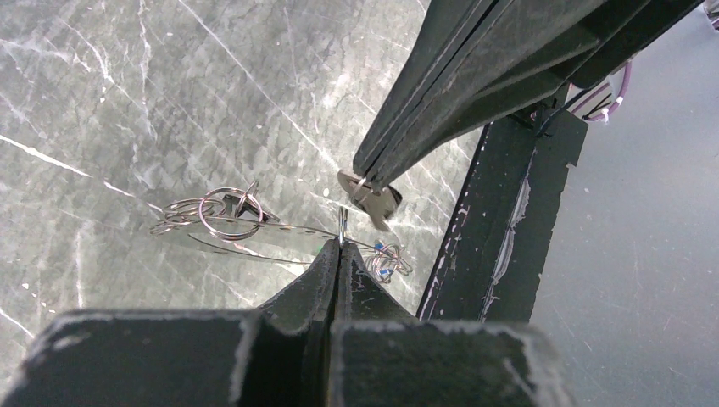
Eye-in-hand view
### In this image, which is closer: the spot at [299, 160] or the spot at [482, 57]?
The spot at [482, 57]

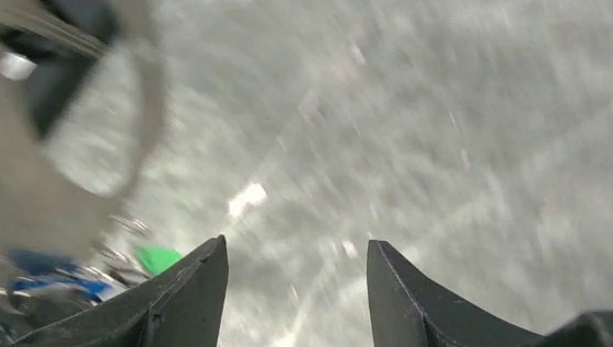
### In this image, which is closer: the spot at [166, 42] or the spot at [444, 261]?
The spot at [444, 261]

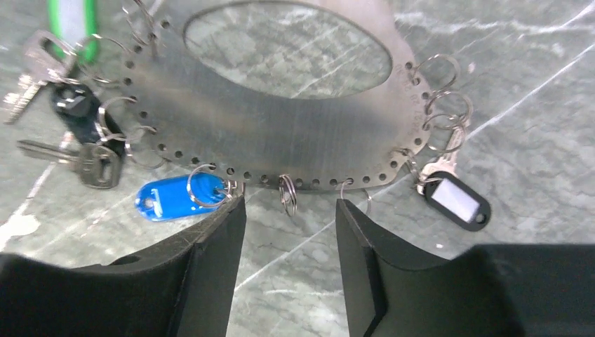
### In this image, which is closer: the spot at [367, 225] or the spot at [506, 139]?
The spot at [367, 225]

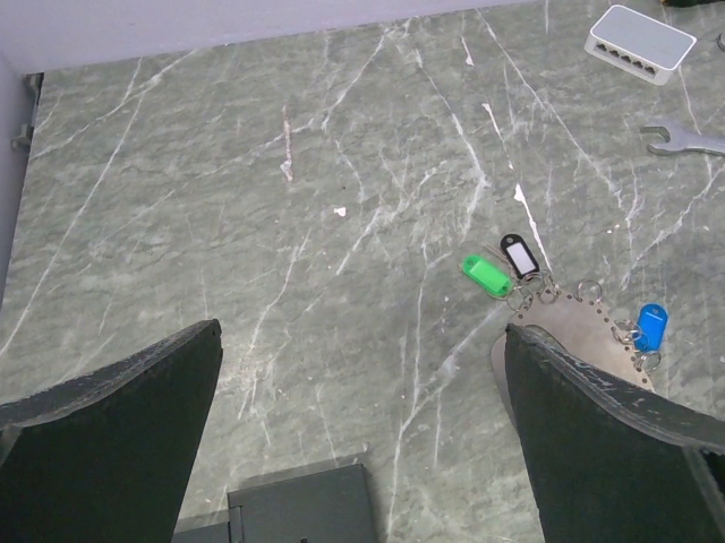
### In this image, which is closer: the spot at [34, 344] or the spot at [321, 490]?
The spot at [321, 490]

